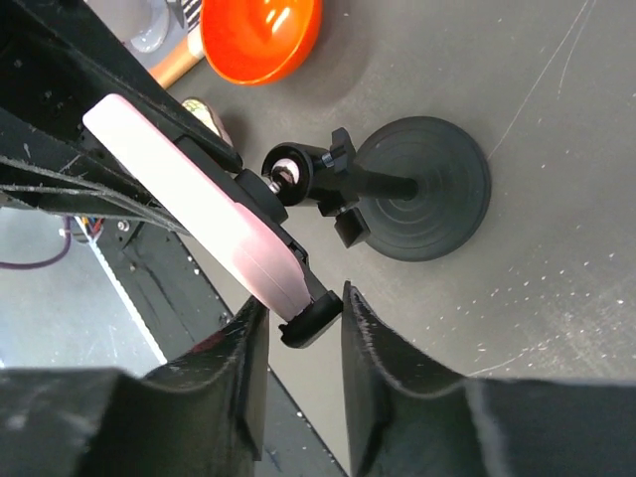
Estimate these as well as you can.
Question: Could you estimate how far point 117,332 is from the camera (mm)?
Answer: 498 mm

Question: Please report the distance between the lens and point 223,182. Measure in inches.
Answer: 5.8 in

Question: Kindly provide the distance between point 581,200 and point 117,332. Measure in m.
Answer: 0.517 m

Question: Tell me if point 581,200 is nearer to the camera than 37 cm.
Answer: Yes

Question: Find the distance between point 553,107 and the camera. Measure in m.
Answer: 0.262 m

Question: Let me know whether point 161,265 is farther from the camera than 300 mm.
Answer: Yes

